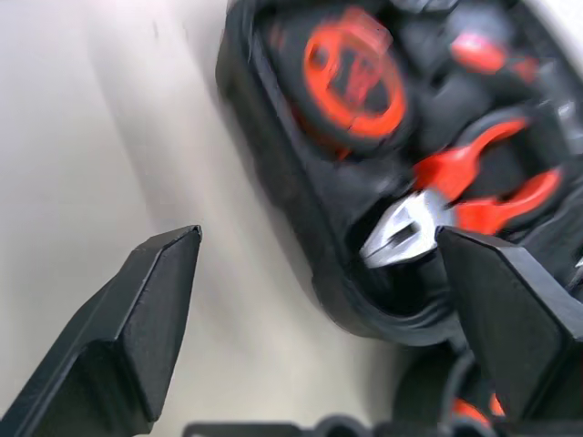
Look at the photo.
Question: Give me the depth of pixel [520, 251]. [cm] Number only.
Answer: 7.6

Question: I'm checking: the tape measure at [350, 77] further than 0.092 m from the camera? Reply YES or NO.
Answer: YES

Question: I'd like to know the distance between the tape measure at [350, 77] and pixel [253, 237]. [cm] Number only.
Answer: 7.1

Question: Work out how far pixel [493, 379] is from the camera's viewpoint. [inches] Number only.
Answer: 3.0

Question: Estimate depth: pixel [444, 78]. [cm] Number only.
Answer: 16.8

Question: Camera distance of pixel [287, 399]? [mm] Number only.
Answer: 116

